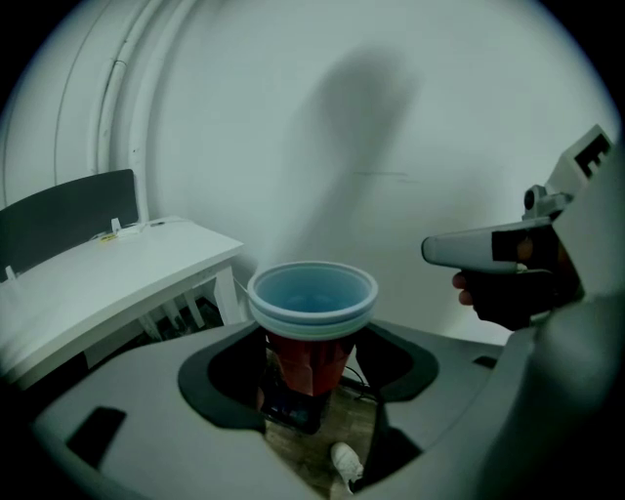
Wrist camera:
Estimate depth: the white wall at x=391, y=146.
about 10.6 inches
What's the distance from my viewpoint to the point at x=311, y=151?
about 13.7 inches
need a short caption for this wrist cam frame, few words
Gripper holding stacked plastic cups
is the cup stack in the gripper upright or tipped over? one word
upright
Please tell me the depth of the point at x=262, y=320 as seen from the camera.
about 2.4 inches
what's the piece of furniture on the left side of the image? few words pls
a white table
